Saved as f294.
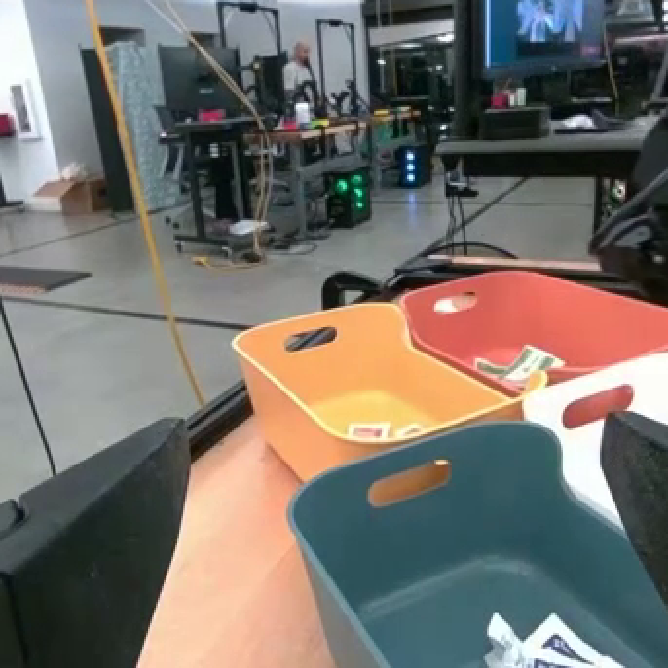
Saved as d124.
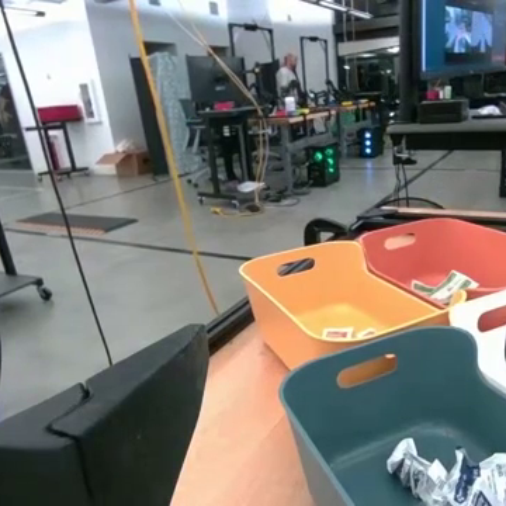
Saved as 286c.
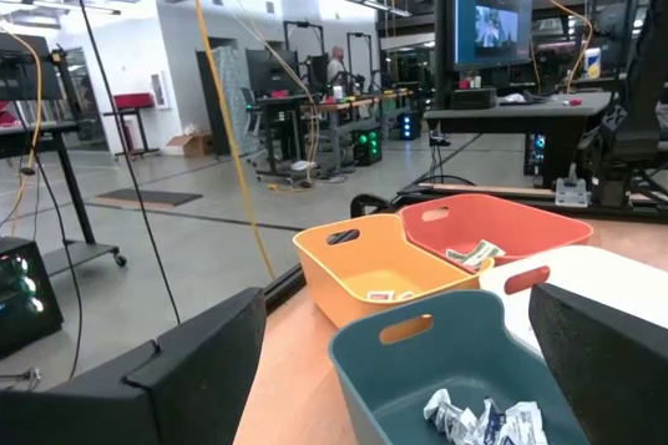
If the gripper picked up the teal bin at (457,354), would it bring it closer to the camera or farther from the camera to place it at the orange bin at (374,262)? farther
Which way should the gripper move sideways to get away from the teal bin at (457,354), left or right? left
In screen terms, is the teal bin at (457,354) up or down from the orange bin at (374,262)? down
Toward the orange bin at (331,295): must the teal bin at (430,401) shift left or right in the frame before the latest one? left
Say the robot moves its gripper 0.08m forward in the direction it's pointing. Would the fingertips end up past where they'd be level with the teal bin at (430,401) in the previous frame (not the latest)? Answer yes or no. No.
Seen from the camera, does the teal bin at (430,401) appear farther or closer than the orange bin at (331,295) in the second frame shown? closer
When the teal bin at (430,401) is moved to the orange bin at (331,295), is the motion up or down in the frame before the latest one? up
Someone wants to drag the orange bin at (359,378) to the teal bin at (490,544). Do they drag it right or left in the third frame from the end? right
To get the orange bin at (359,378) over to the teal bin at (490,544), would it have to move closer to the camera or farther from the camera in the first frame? closer
